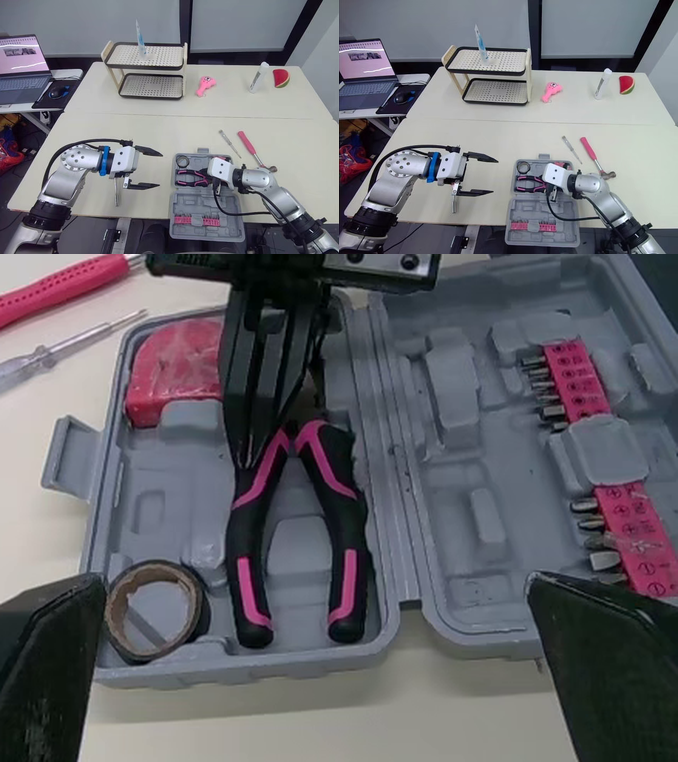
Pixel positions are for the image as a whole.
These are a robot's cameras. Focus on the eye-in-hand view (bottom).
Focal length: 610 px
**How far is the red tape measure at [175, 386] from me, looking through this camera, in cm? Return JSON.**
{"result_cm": 28.3}

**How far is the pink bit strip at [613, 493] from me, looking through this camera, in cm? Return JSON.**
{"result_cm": 21.5}

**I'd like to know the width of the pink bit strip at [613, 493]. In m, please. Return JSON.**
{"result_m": 0.017}

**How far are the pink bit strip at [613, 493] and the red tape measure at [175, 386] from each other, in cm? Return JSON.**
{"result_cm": 18.9}

